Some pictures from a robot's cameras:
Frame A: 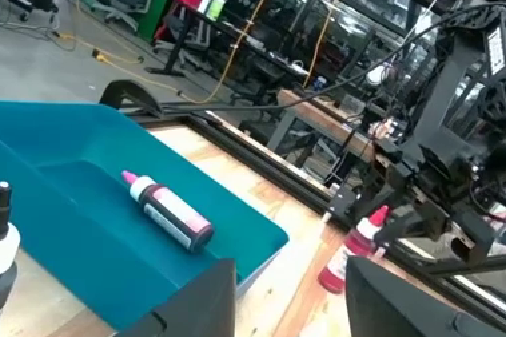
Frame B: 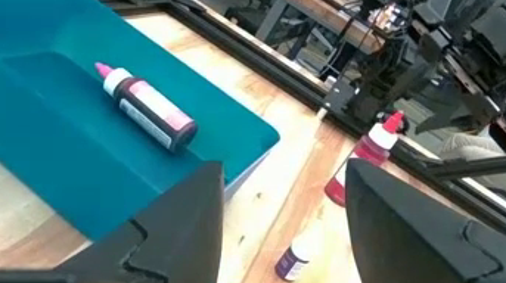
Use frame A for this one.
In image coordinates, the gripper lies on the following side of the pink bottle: left.
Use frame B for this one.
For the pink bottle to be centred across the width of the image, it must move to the right.
